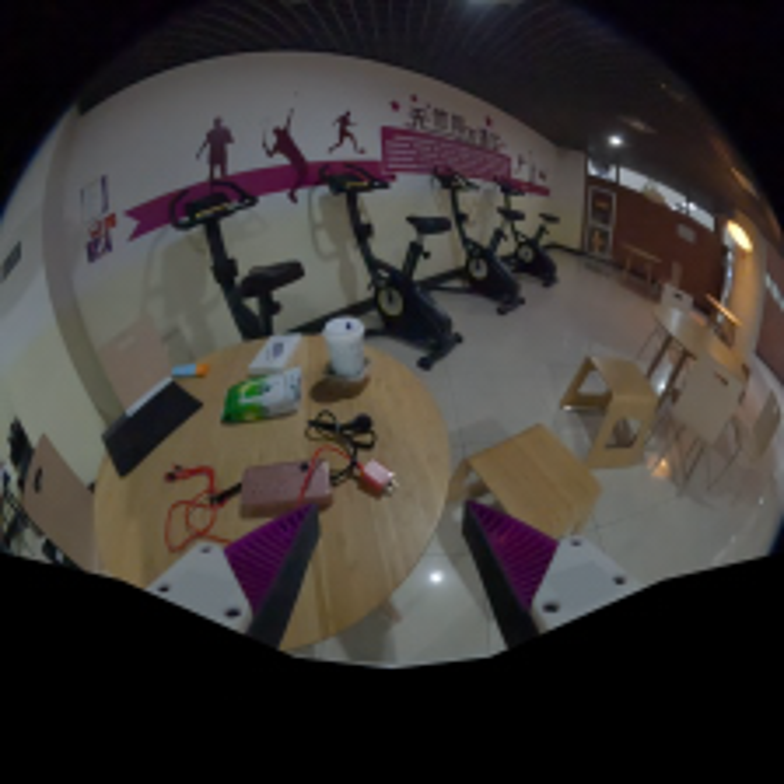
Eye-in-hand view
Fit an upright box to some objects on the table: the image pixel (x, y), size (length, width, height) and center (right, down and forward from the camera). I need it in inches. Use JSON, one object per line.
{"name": "black cable", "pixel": [355, 435], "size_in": [6.9, 4.6, 1.2], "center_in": [-3.8, 3.4, 22.9]}

